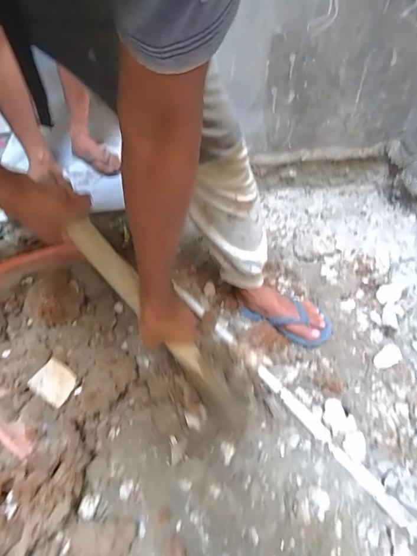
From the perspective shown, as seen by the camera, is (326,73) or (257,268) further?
(326,73)

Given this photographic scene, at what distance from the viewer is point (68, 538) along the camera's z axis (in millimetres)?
560

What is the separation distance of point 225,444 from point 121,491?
211mm

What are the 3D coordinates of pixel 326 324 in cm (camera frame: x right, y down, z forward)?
(28.9, 11.5, 82.5)

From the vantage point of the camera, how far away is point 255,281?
32.21 inches

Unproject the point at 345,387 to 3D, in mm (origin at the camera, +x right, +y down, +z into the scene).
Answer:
(299, 240, 736)

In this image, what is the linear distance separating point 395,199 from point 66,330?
1058 mm

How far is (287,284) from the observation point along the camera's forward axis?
0.96 meters

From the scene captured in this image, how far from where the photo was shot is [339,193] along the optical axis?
116.3 centimetres

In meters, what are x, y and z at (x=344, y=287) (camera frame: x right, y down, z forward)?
(0.354, 0.024, 0.879)

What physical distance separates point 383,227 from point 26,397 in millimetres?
1030

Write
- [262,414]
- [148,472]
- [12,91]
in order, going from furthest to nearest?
[12,91] > [262,414] > [148,472]

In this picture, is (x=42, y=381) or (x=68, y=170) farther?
(x=68, y=170)

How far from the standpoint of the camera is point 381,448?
636mm

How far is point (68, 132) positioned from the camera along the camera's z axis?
1.15 meters

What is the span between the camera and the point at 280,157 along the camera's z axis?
100.4cm

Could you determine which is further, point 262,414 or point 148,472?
point 262,414

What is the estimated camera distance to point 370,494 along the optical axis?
577 mm

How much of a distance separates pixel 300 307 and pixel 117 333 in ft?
1.50

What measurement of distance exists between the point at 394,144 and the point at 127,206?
1.01 m

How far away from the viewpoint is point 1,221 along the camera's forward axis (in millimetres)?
1009

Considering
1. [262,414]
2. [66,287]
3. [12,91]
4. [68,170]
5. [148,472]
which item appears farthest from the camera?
[68,170]

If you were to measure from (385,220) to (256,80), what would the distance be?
0.56 m
